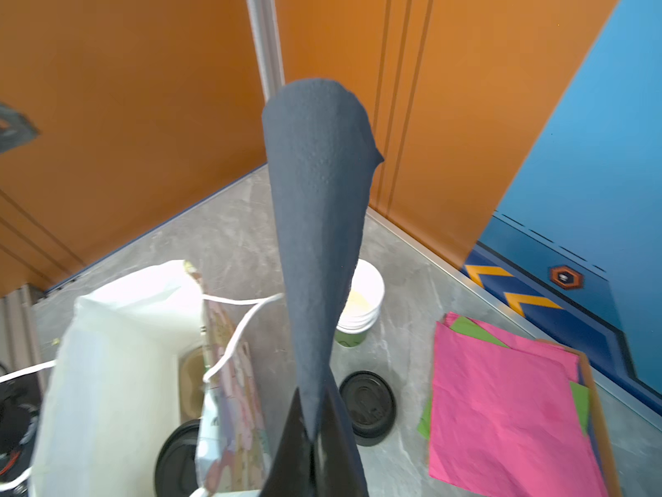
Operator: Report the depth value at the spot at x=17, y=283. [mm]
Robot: around 581 mm
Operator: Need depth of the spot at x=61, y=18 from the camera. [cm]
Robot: around 41.8 cm
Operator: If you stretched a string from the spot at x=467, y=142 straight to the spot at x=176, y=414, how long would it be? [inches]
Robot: around 23.9 in
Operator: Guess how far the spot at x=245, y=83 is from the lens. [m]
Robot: around 0.697 m
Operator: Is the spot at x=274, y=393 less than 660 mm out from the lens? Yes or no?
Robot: yes
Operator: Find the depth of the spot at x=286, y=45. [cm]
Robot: around 65.6 cm
